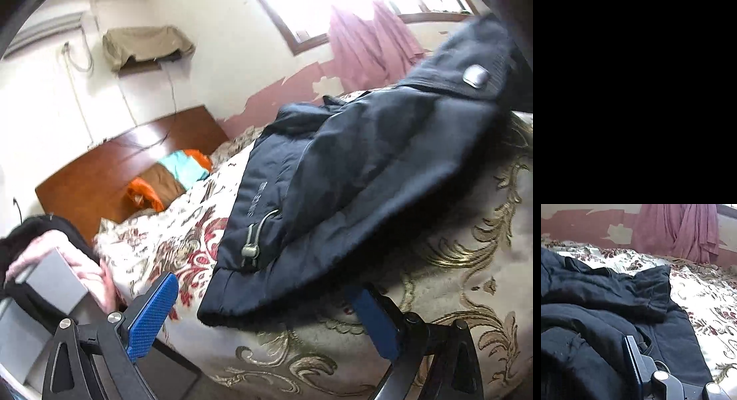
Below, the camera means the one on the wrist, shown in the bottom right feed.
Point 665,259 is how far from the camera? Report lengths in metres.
1.259 metres.
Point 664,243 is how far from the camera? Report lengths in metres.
1.315 metres.
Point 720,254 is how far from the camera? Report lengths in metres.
1.279 metres.
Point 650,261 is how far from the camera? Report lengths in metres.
1.081 metres.
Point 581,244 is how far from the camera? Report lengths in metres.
1.236 metres.
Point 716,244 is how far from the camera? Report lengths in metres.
1.228 metres.
